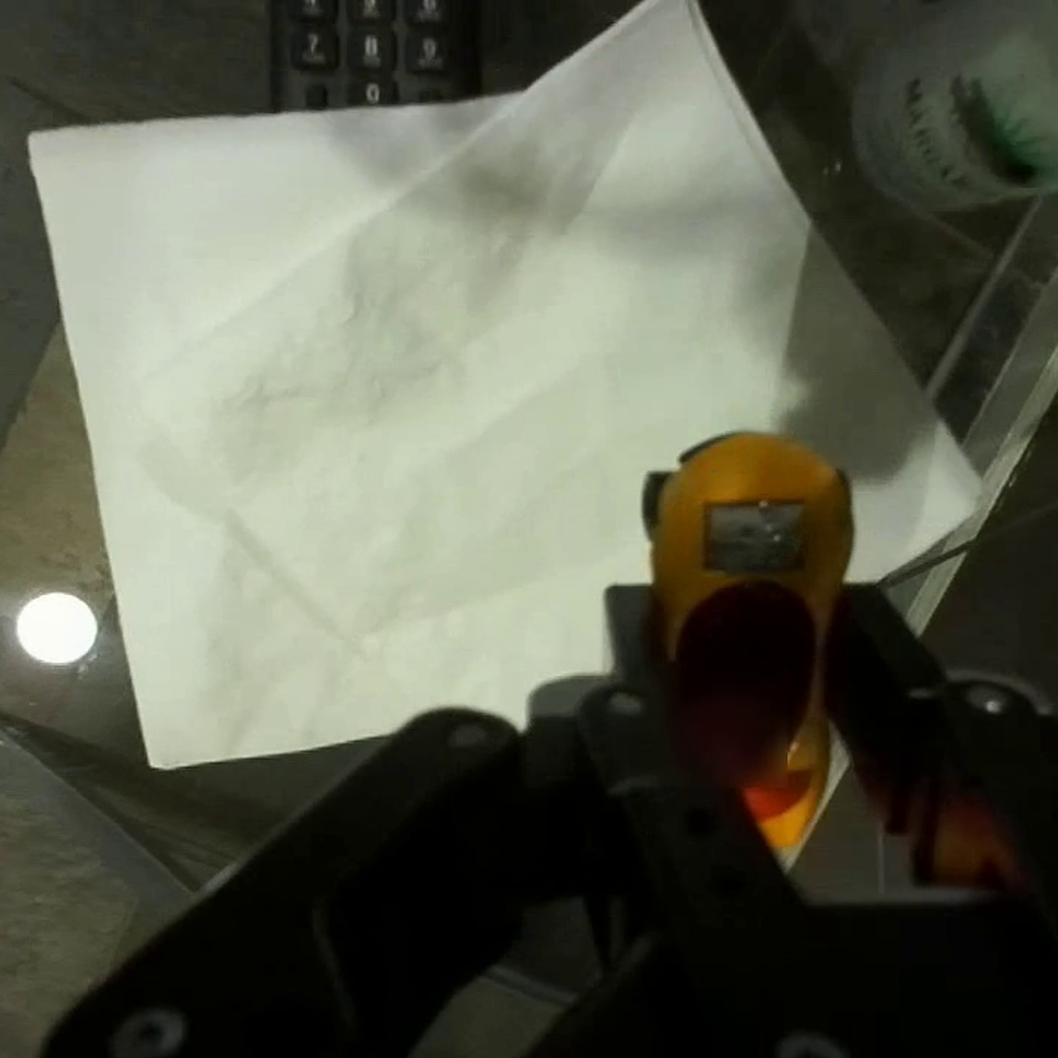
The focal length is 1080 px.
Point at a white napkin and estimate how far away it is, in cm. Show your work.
Pixel: (425, 310)
Edge pixels: (96, 468), (861, 301)
Apparent span = sqrt((861 - 96)^2 + (468 - 301)^2) = 783 px
True span: about 20.8 cm
Distance from the camera = focal length * true span / apparent span = 1080 * 20.8 / 783 = 28.7 cm
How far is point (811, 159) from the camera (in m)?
0.278
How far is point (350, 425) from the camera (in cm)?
27.3
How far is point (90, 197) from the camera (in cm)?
26.0
